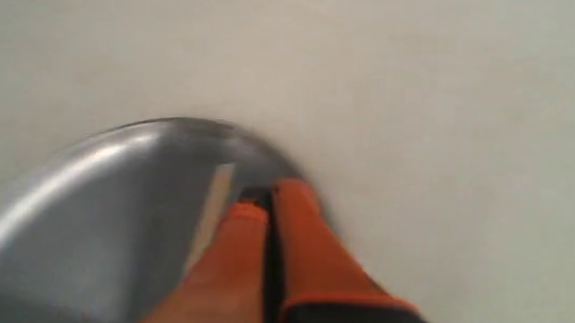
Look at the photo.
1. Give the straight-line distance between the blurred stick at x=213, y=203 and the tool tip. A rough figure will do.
The gap is 10 inches.
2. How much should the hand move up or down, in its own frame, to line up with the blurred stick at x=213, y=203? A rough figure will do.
The gripper should go 5 inches down.
